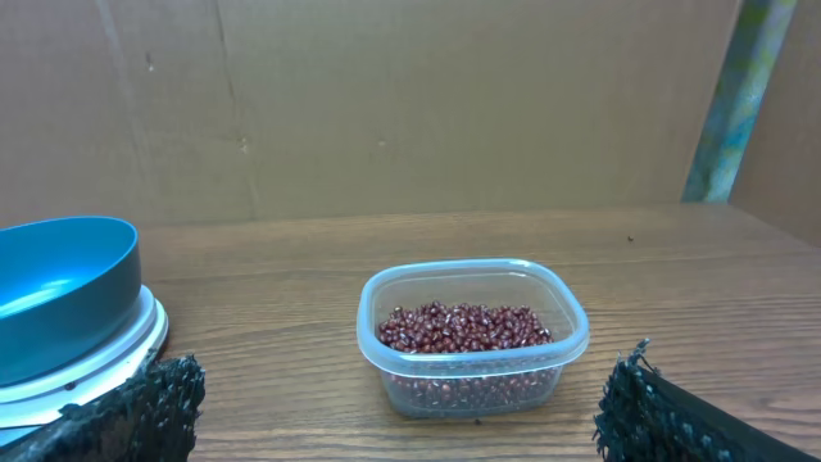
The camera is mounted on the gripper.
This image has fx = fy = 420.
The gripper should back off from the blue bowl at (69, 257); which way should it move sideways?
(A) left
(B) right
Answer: (B) right
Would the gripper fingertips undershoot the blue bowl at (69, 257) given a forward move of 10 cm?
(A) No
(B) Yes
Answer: (B) Yes
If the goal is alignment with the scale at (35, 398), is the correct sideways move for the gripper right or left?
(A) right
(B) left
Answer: (B) left
